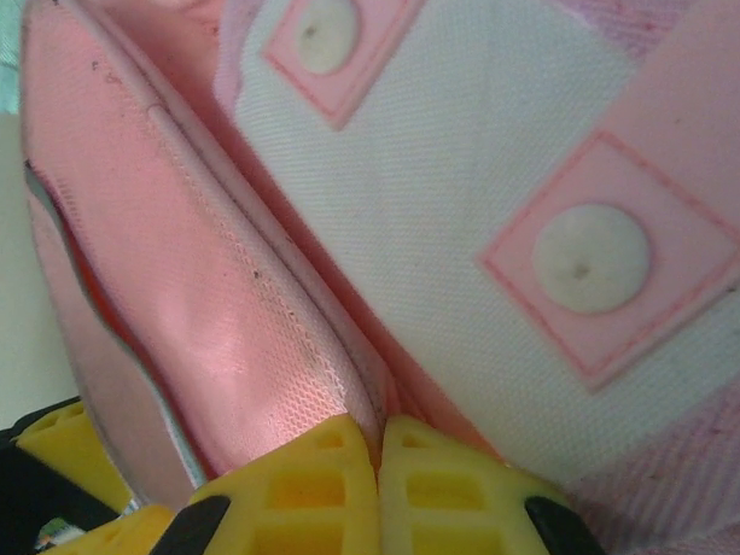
Compared with point 431,496, is point 12,285 closer to the camera?

no

Compared with point 348,432, is point 264,510 closer to the camera?

yes

Compared with point 401,395, is point 612,472 closer to the camera?

yes

